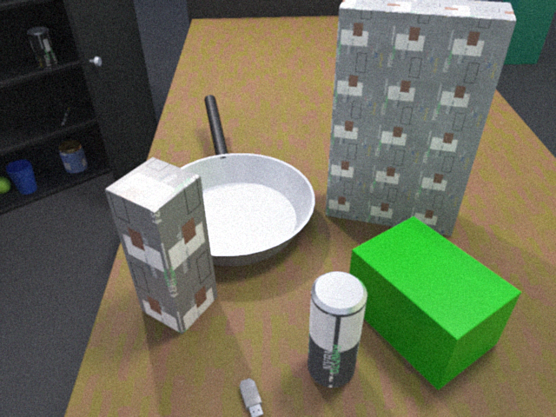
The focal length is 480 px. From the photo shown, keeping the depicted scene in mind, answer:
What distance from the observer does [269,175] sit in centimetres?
79.0

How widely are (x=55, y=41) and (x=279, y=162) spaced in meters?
1.36

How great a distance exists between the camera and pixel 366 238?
70.1 cm

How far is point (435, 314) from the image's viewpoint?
479 millimetres

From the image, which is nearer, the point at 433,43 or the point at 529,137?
the point at 433,43

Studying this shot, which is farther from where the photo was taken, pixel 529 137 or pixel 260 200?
pixel 529 137

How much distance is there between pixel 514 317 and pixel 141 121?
4.992 ft

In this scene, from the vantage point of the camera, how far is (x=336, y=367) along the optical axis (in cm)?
49.0

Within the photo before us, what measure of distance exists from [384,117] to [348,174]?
0.338 ft

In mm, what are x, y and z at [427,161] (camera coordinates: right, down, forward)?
(200, -63, 635)

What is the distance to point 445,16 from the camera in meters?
0.52

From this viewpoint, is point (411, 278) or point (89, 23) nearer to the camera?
point (411, 278)

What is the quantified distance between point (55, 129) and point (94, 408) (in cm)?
147.6

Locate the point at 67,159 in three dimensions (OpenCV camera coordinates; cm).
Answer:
(-82.7, -19.3, 187.1)

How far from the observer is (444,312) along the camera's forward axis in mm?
481

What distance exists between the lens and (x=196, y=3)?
1.44 meters

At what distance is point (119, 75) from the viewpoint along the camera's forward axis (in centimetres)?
158.7
